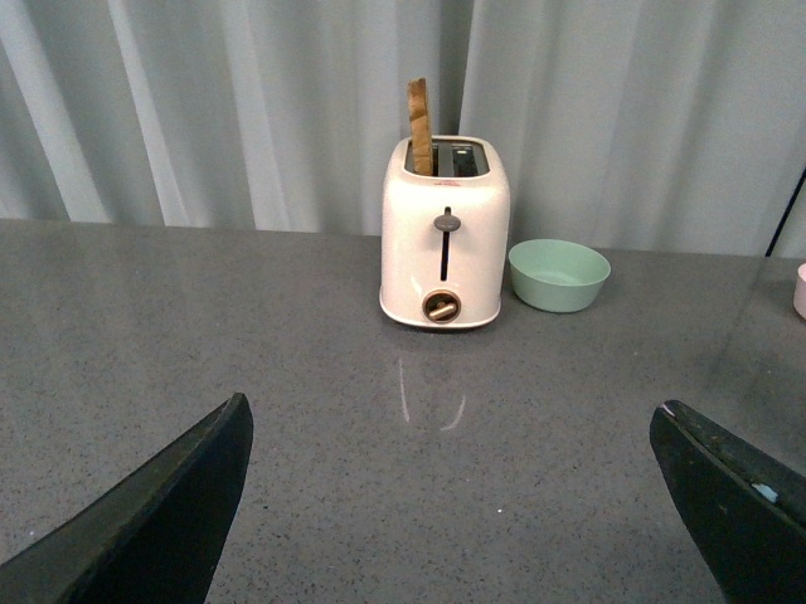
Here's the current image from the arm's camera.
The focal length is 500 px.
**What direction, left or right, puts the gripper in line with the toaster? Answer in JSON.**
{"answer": "right"}

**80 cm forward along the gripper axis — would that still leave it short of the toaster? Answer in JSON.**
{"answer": false}

